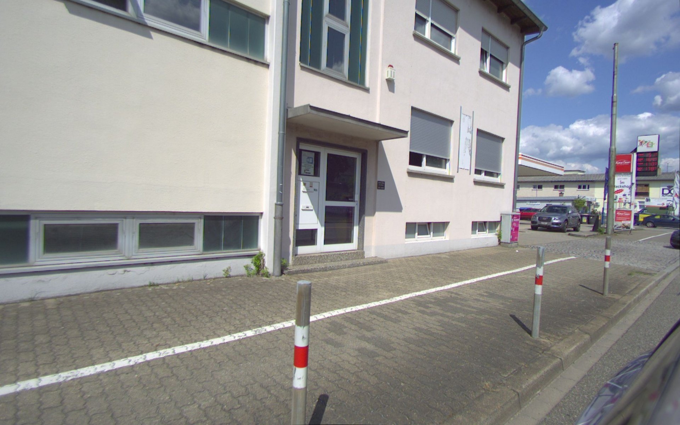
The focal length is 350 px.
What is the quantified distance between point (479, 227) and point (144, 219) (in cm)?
963

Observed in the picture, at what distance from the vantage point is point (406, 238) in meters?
8.81

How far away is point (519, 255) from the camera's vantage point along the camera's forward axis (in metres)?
9.73

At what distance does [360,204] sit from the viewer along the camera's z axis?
767 cm

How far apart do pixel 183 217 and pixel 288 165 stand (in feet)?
6.64

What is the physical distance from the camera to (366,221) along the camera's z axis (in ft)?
25.3

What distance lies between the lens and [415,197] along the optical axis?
8.75 m

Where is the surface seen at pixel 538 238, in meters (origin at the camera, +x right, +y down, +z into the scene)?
(9.33, 1.31, 16.14)

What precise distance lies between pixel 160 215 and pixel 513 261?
7.89m

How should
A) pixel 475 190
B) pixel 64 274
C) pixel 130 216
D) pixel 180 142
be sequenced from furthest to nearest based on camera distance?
pixel 475 190 > pixel 180 142 > pixel 130 216 > pixel 64 274

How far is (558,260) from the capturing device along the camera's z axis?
914cm

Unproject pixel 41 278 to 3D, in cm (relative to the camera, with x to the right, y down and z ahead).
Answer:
(-342, 79, 410)

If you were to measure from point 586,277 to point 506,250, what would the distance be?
11.4 feet

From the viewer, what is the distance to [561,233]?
63.5 ft

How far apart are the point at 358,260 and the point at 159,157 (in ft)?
13.4

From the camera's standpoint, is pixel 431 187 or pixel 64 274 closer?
pixel 64 274

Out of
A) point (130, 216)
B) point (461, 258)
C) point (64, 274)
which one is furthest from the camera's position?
point (461, 258)

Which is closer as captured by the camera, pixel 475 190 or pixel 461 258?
pixel 461 258

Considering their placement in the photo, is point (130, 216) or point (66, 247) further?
point (130, 216)

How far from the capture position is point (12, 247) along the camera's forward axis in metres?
3.96

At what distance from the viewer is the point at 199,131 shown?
17.3 feet

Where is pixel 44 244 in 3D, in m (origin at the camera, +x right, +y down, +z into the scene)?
(-3.45, 0.41, 4.16)

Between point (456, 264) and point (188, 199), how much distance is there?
5667mm
